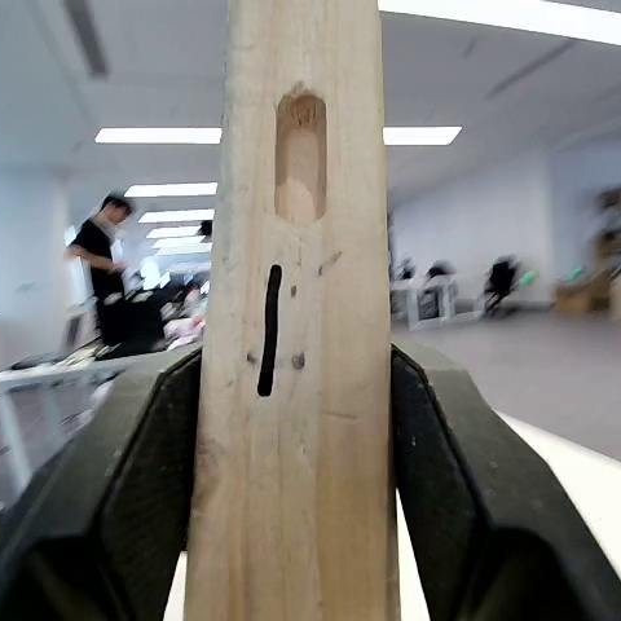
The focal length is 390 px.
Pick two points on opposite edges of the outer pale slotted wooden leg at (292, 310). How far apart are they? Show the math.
Real size: about 3.8 cm
Edge pixels: (208, 310), (388, 310)
Size in pixels = 388 - 208 = 180 px
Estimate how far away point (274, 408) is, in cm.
7.8
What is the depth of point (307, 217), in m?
0.090
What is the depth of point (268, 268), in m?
0.084
